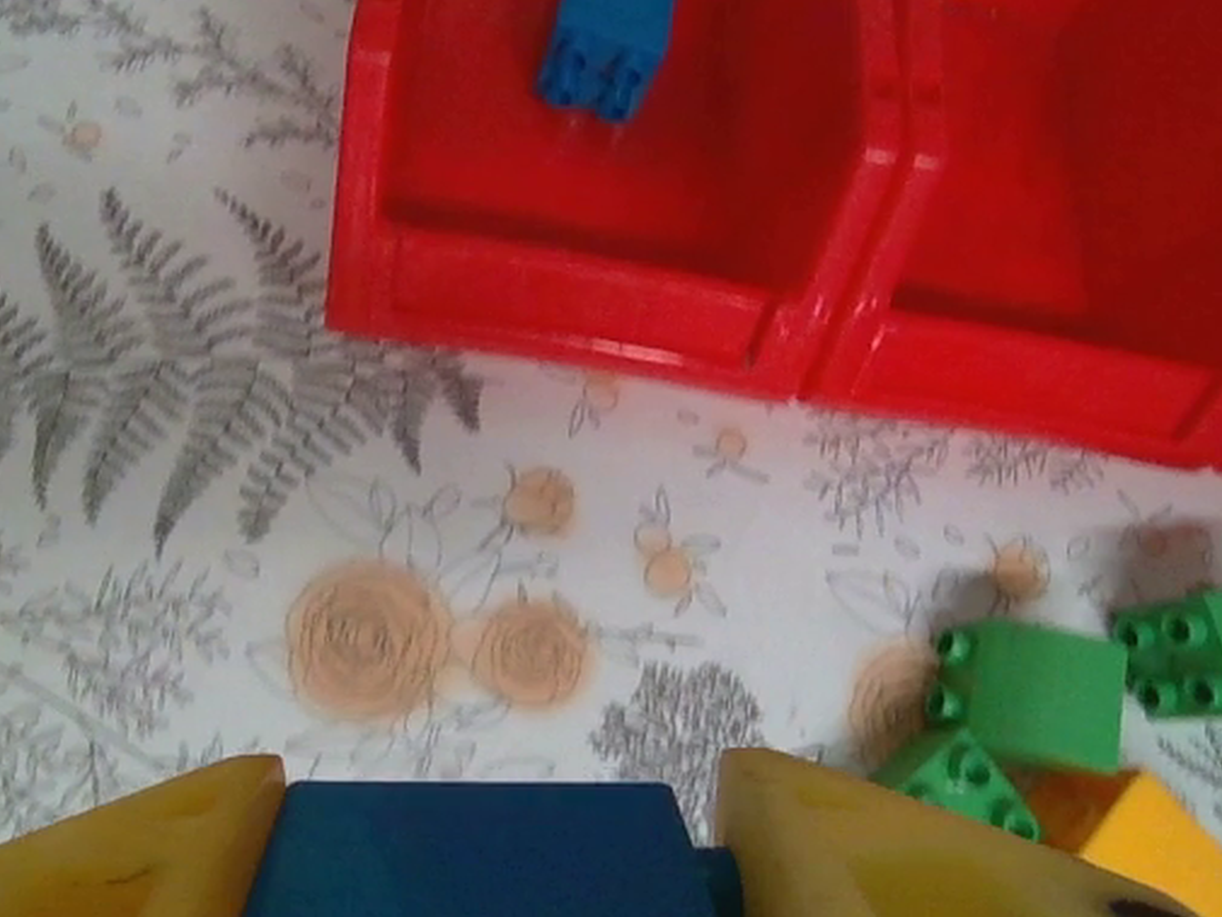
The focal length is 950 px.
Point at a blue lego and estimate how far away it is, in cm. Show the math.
Pixel: (611, 39)
Endpoints: (561, 11), (669, 39)
Span in pixels = √((669 − 561)² + (39 − 11)²) = 112 px
True span ≈ 3.1 cm
Depth = focal length × true span ÷ span in pixels = 950 × 3.1 ÷ 112 = 26.3 cm
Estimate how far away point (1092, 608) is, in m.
0.27
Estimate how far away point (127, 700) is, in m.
0.22
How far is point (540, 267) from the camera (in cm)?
22.1
